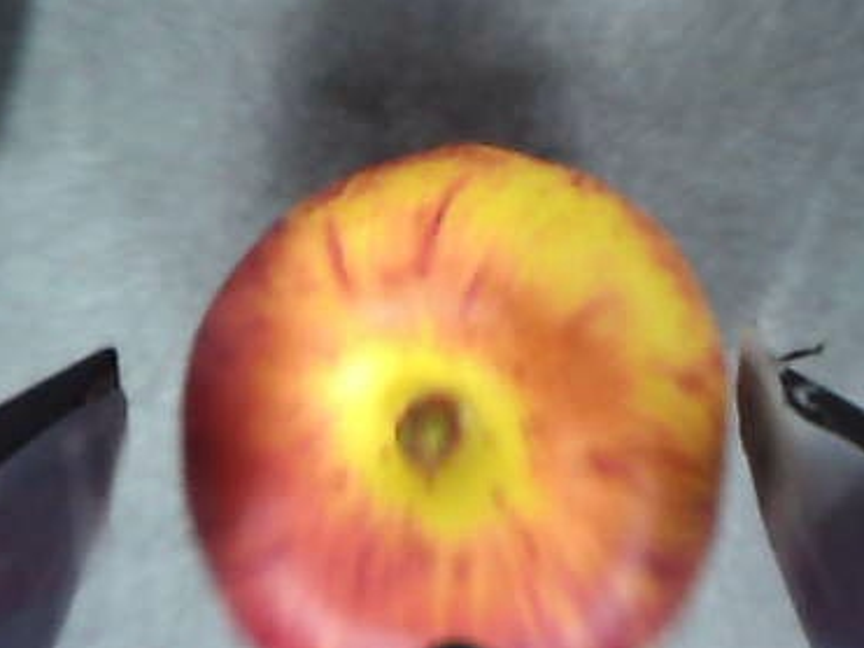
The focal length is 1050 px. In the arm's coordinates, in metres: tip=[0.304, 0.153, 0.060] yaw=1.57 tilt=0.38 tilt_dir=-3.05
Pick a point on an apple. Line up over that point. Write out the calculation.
Apple: at (455, 390)
Going straight down, the gripper lands at: (438, 379)
Error right in the image ≈ 0.002 m
Error up in the image ≈ 0.001 m
Image right, in the arm's axes = (cos(yaw), sin(yaw)) = (cos(1.57), sin(1.57)) = (0.001, 1.000)
Image up, in the arm's axes = (-sin(yaw), cos(yaw)) = (-1.000, 0.001)
Move = error right × image right + error up × image up = 0.002 × (0.001, 1.000) + 0.001 × (-1.000, 0.001) = (-0.001, 0.002) m
New position = tip + move = (0.304, 0.153) + (-0.001, 0.002) = (0.303, 0.155) m
Distance to move = √((-0.001)² + 0.002²) = 0.002 m
Lined up to begin with (within 0.02 m)? 0.002 < 0.02, so yes
